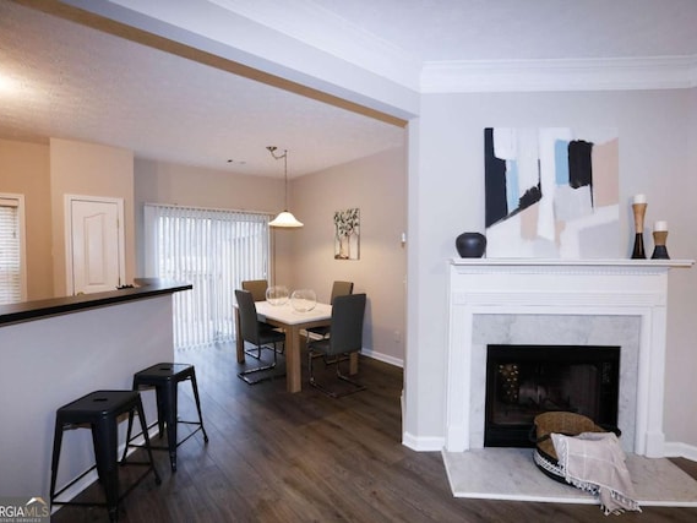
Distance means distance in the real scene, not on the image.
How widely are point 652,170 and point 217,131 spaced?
3761 mm

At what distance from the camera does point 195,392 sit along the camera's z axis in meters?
2.51

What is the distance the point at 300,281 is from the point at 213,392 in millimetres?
2730

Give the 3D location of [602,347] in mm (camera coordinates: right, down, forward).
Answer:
(1749, 591, 2252)

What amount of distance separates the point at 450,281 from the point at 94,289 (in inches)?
163

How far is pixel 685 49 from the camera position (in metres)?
1.97

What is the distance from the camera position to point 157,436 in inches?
105

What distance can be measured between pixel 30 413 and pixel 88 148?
336cm

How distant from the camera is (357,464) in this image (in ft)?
7.40

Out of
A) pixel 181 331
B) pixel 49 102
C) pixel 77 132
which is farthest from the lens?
pixel 181 331

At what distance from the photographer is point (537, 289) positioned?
224 cm

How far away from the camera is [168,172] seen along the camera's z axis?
4967mm

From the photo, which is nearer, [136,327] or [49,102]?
[136,327]

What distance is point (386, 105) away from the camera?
2.18 m

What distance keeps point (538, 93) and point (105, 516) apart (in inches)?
143

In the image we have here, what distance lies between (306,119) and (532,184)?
210cm

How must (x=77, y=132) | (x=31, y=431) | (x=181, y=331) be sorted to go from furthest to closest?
(x=181, y=331), (x=77, y=132), (x=31, y=431)

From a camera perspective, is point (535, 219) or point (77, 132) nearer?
point (535, 219)

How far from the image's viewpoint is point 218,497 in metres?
1.99

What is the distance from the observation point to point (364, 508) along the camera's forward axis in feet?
6.14

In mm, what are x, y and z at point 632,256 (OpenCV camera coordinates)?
(1865, -32, 2133)

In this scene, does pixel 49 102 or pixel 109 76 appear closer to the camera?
pixel 109 76

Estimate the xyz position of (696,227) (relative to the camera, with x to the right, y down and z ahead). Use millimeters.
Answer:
(2290, -225, 2121)
